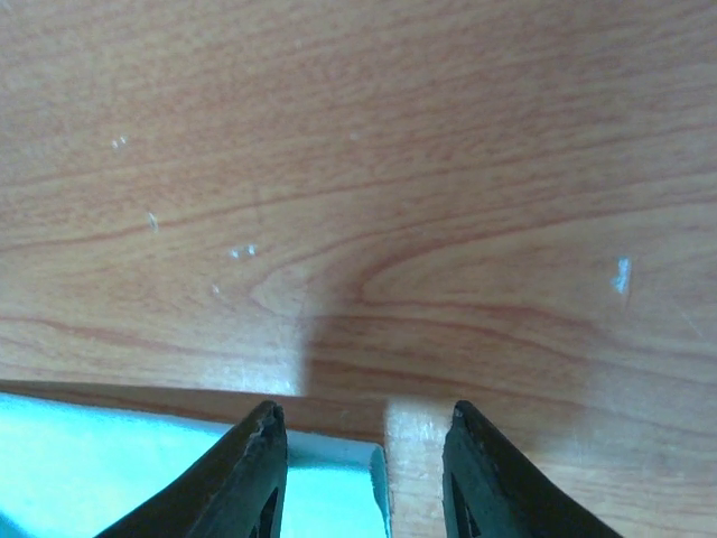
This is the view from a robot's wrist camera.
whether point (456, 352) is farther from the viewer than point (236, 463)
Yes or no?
yes
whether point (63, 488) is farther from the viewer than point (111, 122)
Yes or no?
yes
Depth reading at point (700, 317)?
approximately 8.1 cm
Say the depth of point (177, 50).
approximately 9.1 cm
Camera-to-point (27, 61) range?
approximately 9.9 cm
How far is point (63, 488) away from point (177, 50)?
approximately 12.4 cm
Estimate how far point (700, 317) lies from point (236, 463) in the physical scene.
approximately 8.6 cm
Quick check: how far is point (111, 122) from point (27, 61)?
approximately 2.5 cm
